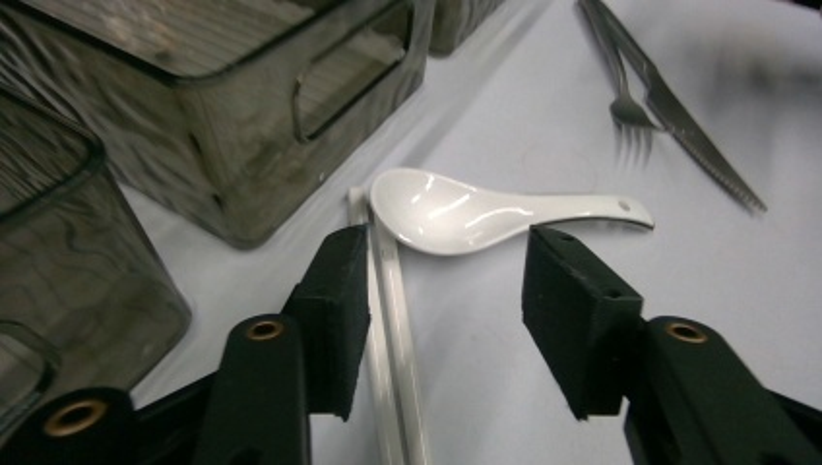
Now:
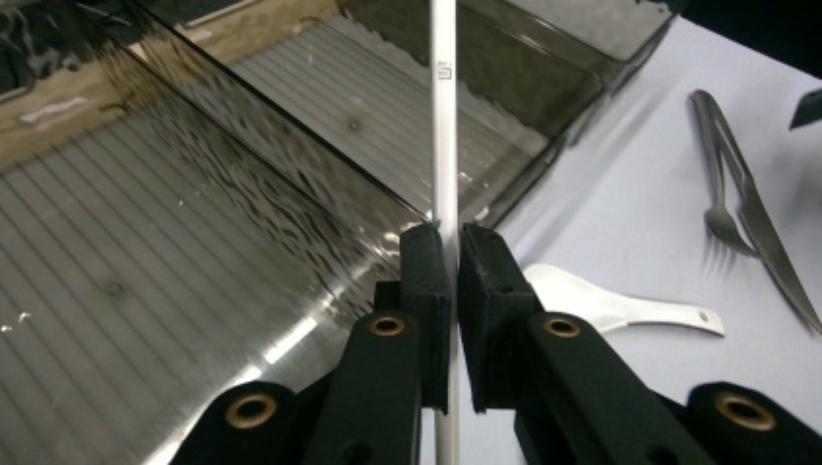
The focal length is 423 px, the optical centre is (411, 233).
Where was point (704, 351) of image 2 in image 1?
[632, 246]
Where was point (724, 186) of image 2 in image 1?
[625, 78]
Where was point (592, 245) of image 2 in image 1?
[480, 149]
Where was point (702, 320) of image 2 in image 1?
[624, 211]
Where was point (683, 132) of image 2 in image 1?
[574, 34]
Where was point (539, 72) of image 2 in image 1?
out of view
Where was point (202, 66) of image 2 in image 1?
out of view
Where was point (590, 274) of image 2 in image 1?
[481, 180]
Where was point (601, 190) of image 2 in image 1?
[487, 94]
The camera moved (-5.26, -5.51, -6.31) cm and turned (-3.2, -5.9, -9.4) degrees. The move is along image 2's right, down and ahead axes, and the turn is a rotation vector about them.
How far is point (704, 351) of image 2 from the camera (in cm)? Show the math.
In image 1: (632, 246)
Lens distortion: small
With the camera's turn undone = (632, 246) rotated by (3.2, 5.9, 9.4) degrees = (686, 264)
Disparity in y = 264 − 351 = -87 px
Pixels from centre = 264 − 233 = 31 px
Depth = (focal length × move down − pixels from centre × move ahead) ÷ disparity = (423 × (-5.51) − 31 × (-6.31)) ÷ (-87) = (-2330.73 − (-195.61)) ÷ (-87) = -2135.12 ÷ (-87) = 24.5 cm
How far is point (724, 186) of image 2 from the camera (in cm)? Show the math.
In image 1: (625, 78)
Lens distortion: small
With the camera's turn undone = (625, 78) rotated by (3.2, 5.9, 9.4) degrees = (715, 84)
Disparity in y = 84 − 186 = -102 px
Pixels from centre = 84 − 233 = -149 px
Depth = (focal length × move down − pixels from centre × move ahead) ÷ disparity = (423 × (-5.51) − (-149) × (-6.31)) ÷ (-102) = (-2330.73 − 940.19) ÷ (-102) = -3270.92 ÷ (-102) = 32.1 cm
